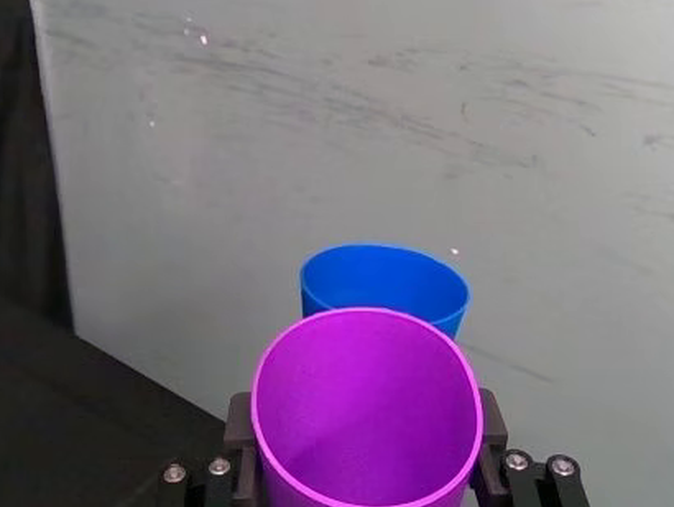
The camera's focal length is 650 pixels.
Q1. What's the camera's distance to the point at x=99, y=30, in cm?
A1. 78 centimeters.

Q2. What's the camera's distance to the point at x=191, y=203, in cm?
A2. 78 centimeters.

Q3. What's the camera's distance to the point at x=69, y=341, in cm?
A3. 48 centimeters.

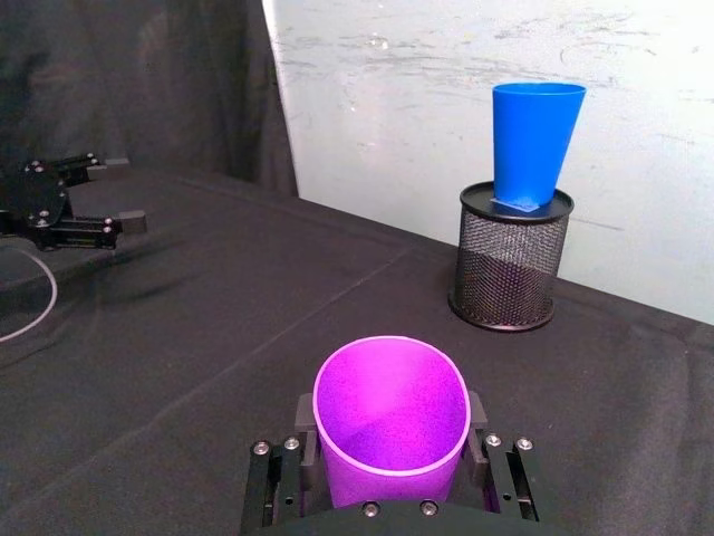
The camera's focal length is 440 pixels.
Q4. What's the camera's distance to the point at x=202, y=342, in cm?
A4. 36 centimeters.

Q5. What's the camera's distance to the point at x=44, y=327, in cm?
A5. 38 centimeters.

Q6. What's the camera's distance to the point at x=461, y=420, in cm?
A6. 15 centimeters.

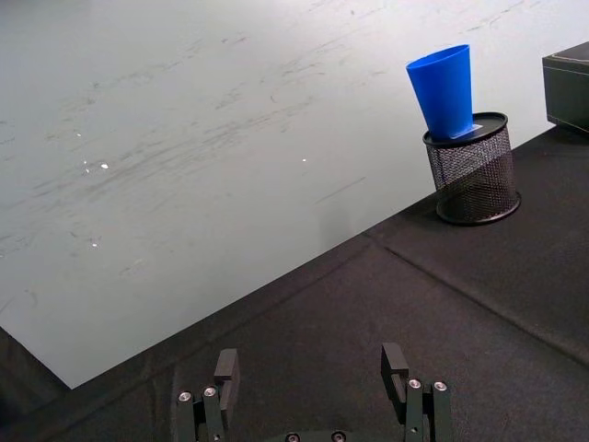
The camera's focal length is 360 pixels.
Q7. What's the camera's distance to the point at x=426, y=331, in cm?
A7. 30 centimeters.

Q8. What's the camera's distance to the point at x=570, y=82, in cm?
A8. 46 centimeters.

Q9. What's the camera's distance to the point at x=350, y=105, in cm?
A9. 70 centimeters.

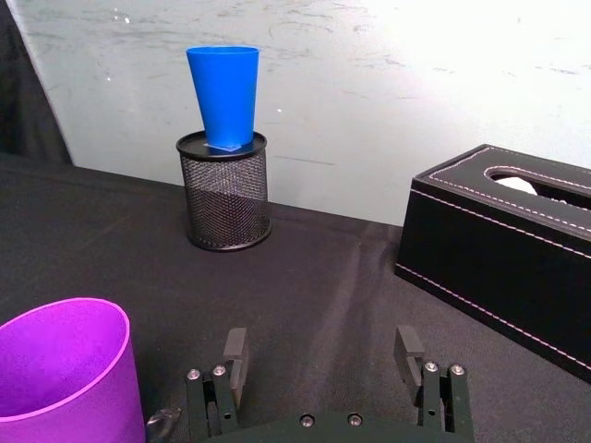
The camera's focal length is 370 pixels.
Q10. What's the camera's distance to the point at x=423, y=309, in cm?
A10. 29 centimeters.

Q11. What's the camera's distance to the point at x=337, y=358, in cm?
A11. 25 centimeters.

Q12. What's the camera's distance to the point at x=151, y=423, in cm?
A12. 20 centimeters.

